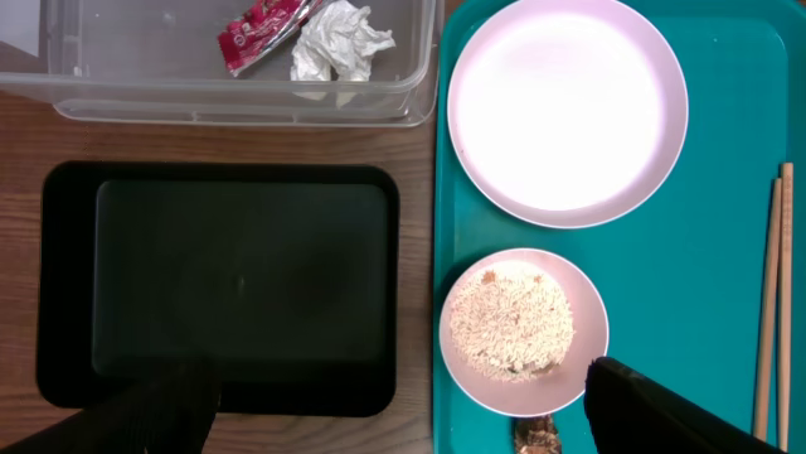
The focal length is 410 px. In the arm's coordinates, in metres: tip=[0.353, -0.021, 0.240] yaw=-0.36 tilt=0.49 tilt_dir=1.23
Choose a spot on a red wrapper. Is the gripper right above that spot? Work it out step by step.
Red wrapper: at (270, 23)
Spot straight below the gripper: (404, 278)
Gap right in the picture ≈ -0.106 m
Gap up in the picture ≈ 0.195 m
Picture right, in the arm's axes = (cos(yaw), sin(yaw)) = (cos(-0.36), sin(-0.36)) = (0.936, -0.352)
Picture up, in the arm's axes = (-sin(yaw), cos(yaw)) = (0.352, 0.936)
Move = gap right · picture right + gap up · picture up = -0.106 · (0.936, -0.352) + 0.195 · (0.352, 0.936) = (-0.031, 0.220) m
Goal = tip + move = (0.353, -0.021) + (-0.031, 0.220) = (0.322, 0.199) m
Length of the move = √((-0.031)² + 0.220²) = 0.222 m
Lined up (within 0.02 m)? 0.222 ≥ 0.02, so no
